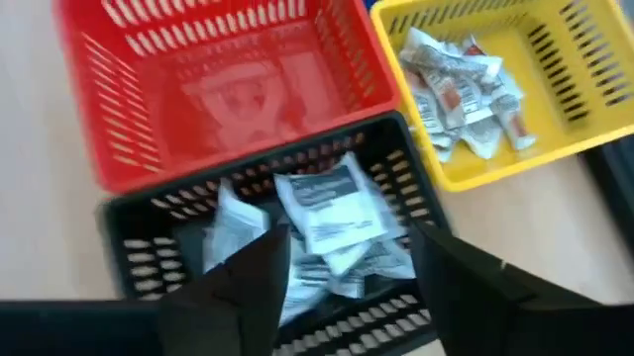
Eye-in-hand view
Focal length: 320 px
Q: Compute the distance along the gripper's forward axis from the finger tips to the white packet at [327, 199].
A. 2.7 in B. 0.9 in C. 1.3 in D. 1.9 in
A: A
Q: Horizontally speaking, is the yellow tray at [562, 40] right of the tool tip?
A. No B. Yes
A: B
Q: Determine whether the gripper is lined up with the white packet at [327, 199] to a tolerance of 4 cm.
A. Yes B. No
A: A
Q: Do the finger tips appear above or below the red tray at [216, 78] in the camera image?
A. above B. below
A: B
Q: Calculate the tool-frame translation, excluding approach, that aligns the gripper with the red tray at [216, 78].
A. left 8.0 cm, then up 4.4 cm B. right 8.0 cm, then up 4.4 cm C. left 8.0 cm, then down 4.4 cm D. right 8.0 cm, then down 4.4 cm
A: A
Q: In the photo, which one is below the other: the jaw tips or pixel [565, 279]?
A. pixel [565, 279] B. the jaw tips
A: A
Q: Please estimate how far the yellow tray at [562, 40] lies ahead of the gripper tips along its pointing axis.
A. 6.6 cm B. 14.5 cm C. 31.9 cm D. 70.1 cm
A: B
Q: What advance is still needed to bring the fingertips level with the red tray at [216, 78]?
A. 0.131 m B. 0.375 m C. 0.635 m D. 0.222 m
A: A
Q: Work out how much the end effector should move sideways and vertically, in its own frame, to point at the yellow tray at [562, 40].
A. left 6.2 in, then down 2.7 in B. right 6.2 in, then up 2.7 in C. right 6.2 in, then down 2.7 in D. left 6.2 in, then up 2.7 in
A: B
